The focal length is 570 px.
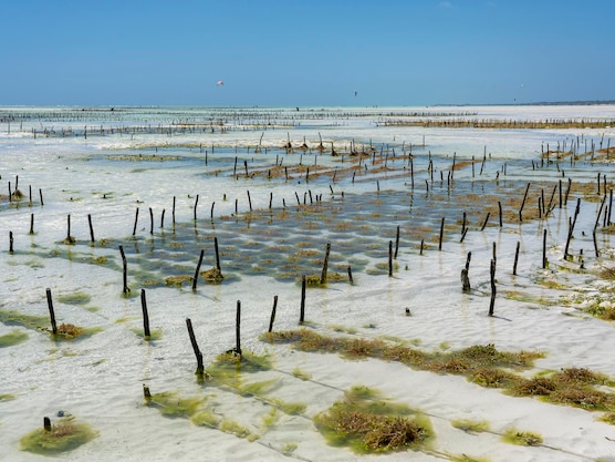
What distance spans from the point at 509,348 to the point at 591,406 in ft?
7.59

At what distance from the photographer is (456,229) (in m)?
20.3

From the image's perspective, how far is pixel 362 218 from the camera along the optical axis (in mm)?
22400

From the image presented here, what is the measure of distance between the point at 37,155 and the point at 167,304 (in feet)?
126

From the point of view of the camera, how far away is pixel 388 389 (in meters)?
9.17

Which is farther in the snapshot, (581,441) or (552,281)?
(552,281)

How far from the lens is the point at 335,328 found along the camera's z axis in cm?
1176

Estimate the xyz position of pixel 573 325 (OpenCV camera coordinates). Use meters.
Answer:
(5.39, 1.90, 11.65)

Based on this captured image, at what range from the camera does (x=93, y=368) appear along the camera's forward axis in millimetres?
9907

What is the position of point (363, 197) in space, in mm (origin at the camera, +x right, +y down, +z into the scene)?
(2678, -1593, 27352)

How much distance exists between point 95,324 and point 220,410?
15.2 ft

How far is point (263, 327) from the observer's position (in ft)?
38.5

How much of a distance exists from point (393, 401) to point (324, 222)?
43.6ft

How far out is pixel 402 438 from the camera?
7.60 metres

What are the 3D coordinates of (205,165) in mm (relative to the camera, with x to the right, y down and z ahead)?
(-7147, -4557, 39531)

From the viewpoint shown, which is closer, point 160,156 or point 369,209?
point 369,209

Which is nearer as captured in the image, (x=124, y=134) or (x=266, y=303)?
(x=266, y=303)

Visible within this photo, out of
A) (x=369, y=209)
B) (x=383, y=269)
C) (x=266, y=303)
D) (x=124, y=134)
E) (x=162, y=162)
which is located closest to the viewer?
(x=266, y=303)

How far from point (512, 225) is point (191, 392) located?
50.4 feet

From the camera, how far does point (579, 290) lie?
44.8 feet

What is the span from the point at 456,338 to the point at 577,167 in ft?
101

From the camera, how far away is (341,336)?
11339 millimetres

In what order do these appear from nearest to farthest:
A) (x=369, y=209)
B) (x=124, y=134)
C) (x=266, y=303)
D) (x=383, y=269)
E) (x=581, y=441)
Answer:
(x=581, y=441) < (x=266, y=303) < (x=383, y=269) < (x=369, y=209) < (x=124, y=134)
